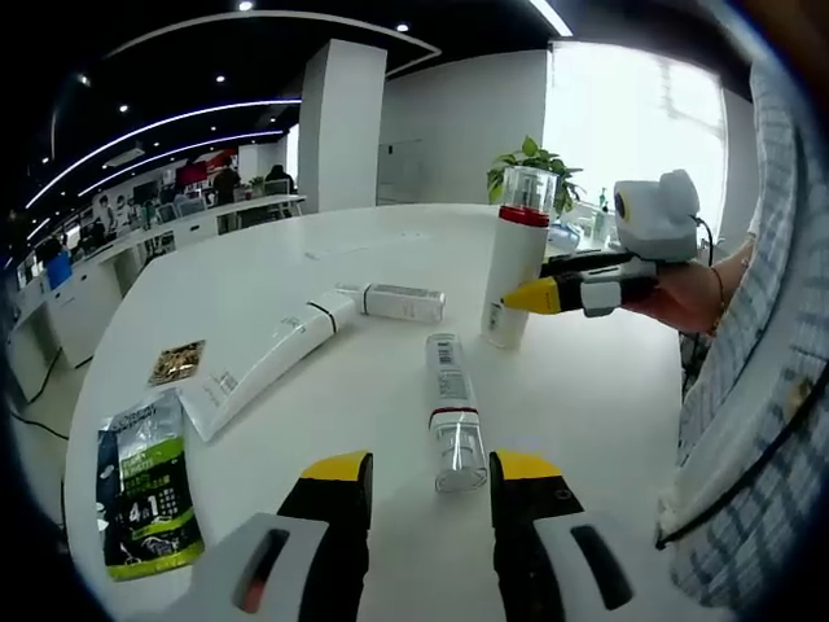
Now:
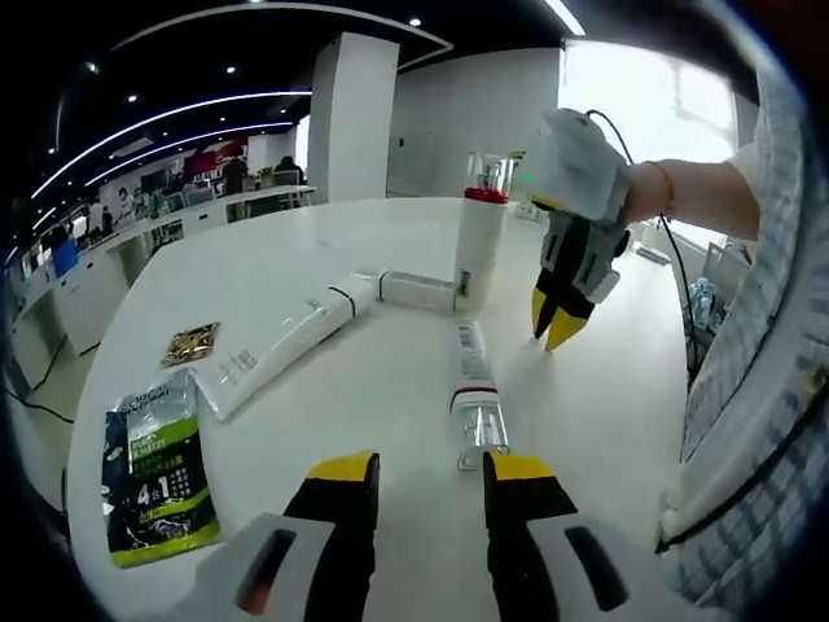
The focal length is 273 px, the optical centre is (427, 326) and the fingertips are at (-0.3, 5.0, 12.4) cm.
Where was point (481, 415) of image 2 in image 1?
[459, 437]
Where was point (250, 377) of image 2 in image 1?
[232, 398]
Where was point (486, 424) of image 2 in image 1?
[464, 447]
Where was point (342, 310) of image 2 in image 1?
[322, 327]
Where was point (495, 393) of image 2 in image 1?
[474, 413]
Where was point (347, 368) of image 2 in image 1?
[327, 386]
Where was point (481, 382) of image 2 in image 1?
[459, 402]
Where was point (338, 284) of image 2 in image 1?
[318, 300]
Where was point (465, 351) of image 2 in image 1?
[444, 369]
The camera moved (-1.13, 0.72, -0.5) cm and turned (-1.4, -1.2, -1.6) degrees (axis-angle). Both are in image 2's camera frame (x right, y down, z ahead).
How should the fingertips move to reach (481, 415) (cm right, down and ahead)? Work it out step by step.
In image 1: (459, 437)
Lens distortion: small
Without the rotation = (459, 437) rotated by (1.4, 1.2, 1.6) degrees = (461, 430)
Disparity in x = 461 − 481 = -20 px
Pixels from centre = 461 − 427 = 34 px
Depth = (focal length × move right − pixels from centre × move ahead) ÷ disparity = (273 × (-1.13) − 34 × (-0.5)) ÷ (-20) = (-308.49 − (-17)) ÷ (-20) = -291.49 ÷ (-20) = 14.6 cm
Right of the camera ≈ 3.1 cm
Down from the camera ≈ 5.0 cm
Offset = (right, down, depth) − fingertips = (3.1, 5.0, 14.6) − (-0.3, 5.0, 12.4) = (3.4, 0.0, 2.2) cm
If I closed now, would that point be between the fingertips? no
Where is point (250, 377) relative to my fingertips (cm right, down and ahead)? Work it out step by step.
In image 1: (232, 398)
Lens distortion: too large to triangulate
Depth ≈ 16.9 cm
Right of the camera ≈ -13.0 cm
Down from the camera ≈ 3.8 cm
Offset = (right, down, depth) − fingertips = (-13.0, 3.8, 16.9) − (-0.3, 5.0, 12.4) = (-12.7, -1.2, 4.5) cm
If I closed now, would that point be between the fingertips? no
